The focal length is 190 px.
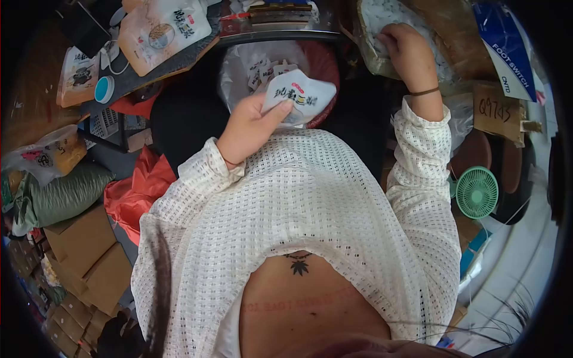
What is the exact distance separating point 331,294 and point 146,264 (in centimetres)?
25.4

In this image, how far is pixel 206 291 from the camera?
160mm

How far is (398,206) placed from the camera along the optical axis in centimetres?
29.5

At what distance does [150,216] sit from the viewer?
277 mm

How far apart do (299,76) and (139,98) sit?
2.142ft

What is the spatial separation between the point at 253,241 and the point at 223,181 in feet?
0.37

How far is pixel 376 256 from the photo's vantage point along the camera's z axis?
18.5 centimetres

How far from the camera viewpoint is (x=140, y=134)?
843mm

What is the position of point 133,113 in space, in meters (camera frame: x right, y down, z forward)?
(-0.454, -0.203, 0.402)

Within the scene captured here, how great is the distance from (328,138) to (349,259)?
0.27 m

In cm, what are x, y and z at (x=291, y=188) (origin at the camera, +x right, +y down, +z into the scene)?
(1.4, 1.3, 25.6)

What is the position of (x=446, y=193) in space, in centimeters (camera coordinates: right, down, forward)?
(31.1, 2.7, 24.2)

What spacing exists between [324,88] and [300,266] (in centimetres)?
22.1

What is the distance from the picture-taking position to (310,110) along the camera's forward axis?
0.858ft

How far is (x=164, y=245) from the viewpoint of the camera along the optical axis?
9.11 inches

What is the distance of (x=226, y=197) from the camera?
25.3 centimetres

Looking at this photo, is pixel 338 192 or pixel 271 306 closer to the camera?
pixel 271 306

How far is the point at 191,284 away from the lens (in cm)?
16.0

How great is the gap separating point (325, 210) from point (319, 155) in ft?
0.51
